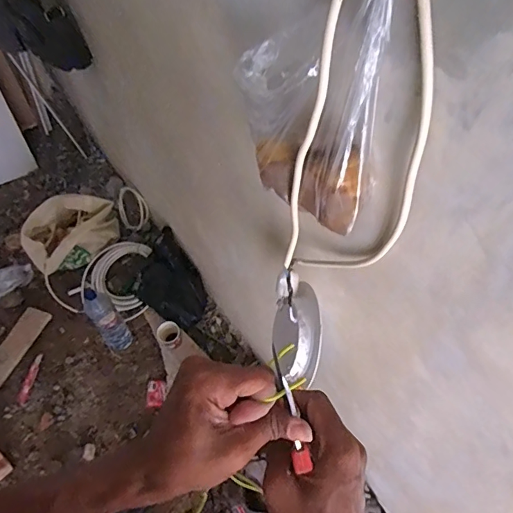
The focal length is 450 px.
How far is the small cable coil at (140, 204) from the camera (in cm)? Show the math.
Endpoints: (124, 186), (139, 230)
Real size: about 18.7 cm
Size in the image = sqrt((139 - 124)^2 + (230 - 186)^2) = 46 px
Distance = focal length * real size / size in the image = 450 * 18.7 / 46 = 182.9 cm
